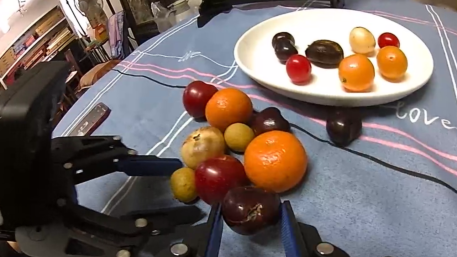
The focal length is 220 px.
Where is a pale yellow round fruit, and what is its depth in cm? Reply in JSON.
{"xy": [238, 134], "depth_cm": 18.6}
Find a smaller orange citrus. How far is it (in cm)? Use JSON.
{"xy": [229, 106], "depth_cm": 18.9}
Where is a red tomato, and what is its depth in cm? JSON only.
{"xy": [298, 67], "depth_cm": 20.9}
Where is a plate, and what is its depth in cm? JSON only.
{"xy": [255, 55], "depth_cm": 27.5}
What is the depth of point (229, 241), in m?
0.147
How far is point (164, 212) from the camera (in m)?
0.138
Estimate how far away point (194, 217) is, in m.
0.154
